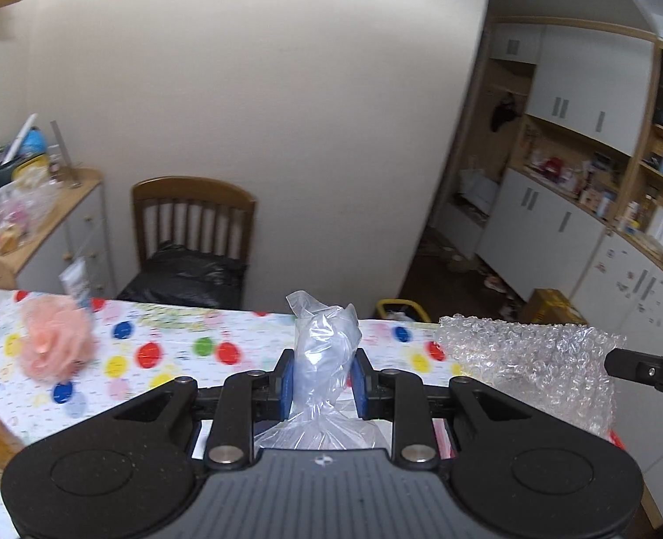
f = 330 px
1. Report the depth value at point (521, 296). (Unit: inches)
84.9 inches
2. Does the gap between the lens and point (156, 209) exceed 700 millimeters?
yes
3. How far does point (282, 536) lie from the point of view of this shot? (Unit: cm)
3.7 centimeters
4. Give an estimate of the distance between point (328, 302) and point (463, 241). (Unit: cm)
185.1 centimeters
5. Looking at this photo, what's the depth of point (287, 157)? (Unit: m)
1.097 meters
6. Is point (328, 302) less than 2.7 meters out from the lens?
yes
